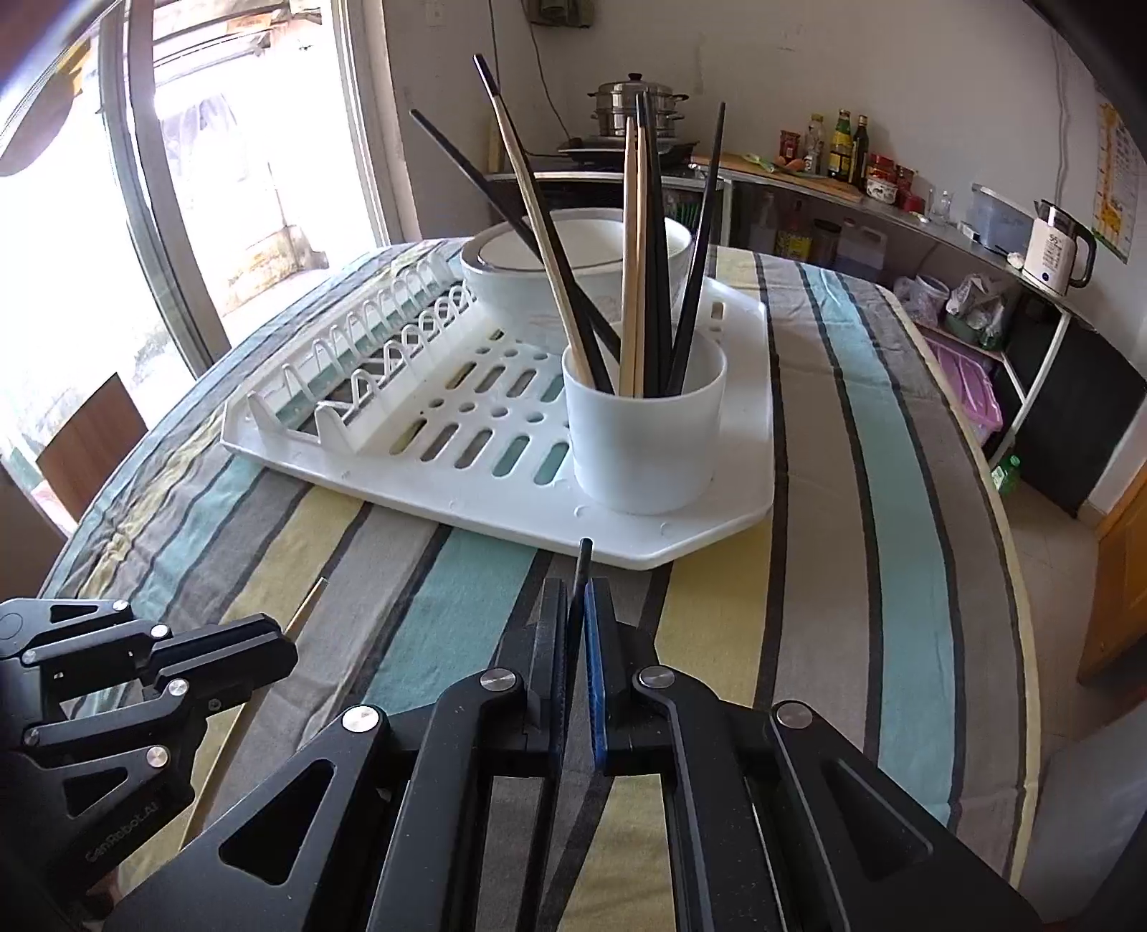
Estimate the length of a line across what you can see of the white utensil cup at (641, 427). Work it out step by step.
Physical size: about 6.1 cm
Opposite edges: (570, 436), (720, 418)
Apparent size = sqrt((720 - 570)^2 + (436 - 418)^2) = 151 px
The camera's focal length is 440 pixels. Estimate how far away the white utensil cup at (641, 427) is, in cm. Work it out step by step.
Depth = focal length * physical size / apparent size = 440 * 6.1 / 151 = 17.8 cm
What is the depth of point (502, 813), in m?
0.121
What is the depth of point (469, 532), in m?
0.205
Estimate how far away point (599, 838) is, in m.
0.114
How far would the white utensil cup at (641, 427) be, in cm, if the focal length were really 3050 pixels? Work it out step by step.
Depth = focal length * physical size / apparent size = 3050 * 6.1 / 151 = 123.2 cm
